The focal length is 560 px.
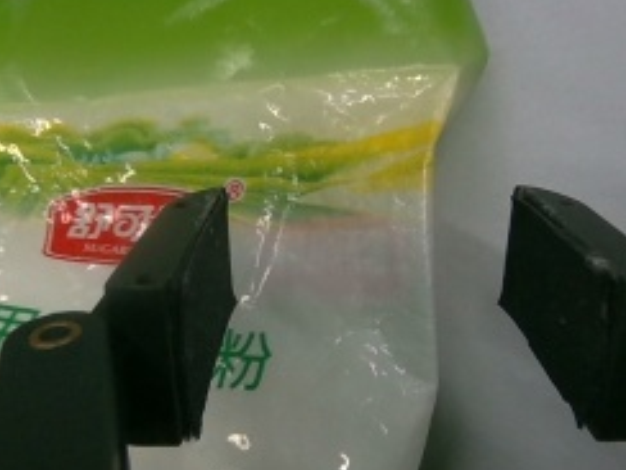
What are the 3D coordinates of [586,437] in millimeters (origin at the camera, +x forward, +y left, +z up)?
(106, -53, -39)

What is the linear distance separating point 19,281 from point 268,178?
2.43 inches

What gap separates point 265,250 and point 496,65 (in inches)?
2.83

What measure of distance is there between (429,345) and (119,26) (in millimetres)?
121

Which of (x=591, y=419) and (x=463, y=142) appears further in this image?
(x=463, y=142)

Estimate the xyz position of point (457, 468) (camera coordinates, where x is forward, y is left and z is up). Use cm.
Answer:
(11.1, -2.9, -4.6)

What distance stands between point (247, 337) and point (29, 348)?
42 millimetres

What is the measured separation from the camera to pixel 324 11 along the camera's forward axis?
141 mm

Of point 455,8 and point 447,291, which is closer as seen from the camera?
point 447,291

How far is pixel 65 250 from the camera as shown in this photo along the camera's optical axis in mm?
129

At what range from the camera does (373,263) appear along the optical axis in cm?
10.6

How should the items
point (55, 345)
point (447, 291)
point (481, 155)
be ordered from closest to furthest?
1. point (55, 345)
2. point (447, 291)
3. point (481, 155)

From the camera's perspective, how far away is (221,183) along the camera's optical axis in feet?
0.412

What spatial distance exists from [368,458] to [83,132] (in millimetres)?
104

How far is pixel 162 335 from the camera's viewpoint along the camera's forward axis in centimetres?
7.1

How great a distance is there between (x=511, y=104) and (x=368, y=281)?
0.193 ft

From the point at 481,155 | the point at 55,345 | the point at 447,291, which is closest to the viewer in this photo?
the point at 55,345

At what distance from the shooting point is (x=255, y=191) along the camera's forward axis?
121 mm

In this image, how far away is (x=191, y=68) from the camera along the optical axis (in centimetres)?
14.8

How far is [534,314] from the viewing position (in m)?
0.087

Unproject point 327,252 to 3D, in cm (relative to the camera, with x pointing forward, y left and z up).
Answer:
(10.9, -0.3, -0.3)

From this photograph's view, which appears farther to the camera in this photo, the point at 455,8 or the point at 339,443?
the point at 455,8

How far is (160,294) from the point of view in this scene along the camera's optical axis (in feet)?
0.230
